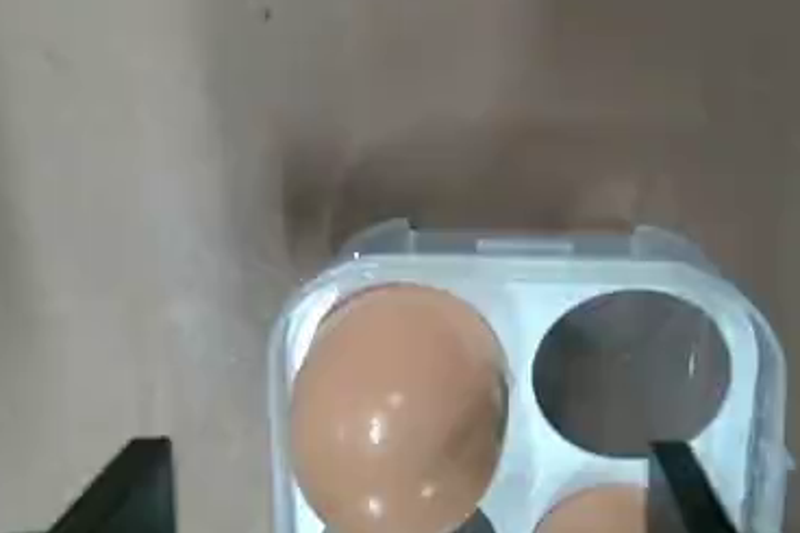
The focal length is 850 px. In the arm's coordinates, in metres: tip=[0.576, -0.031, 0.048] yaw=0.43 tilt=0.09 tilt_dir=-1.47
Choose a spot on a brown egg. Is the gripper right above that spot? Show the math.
Brown egg: pixel (401, 401)
Where the gripper would land: (415, 459)
Offset right in the image ≈ -0.001 m
Offset up in the image ≈ 0.016 m
Image right, in the arm's axes = (cos(yaw), sin(yaw)) = (cos(0.43), sin(0.43)) = (0.909, 0.417)
Image up, in the arm's axes = (-sin(yaw), cos(yaw)) = (-0.417, 0.909)
Move = offset right × image right + offset up × image up = -0.001 × (0.909, 0.417) + 0.016 × (-0.417, 0.909) = (-0.008, 0.014) m
New position = tip + move = (0.576, -0.031) + (-0.008, 0.014) = (0.568, -0.017) m
Distance to move = √((-0.008)² + 0.014²) = 0.016 m
Lined up (within 0.02 m)? 0.016 < 0.02, so yes
